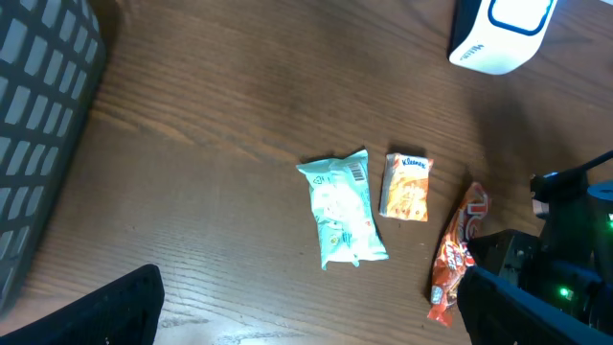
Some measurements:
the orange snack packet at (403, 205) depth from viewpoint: 34.8 centimeters.
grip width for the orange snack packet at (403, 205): 4.9 centimeters.
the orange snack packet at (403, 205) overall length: 7.0 centimeters.
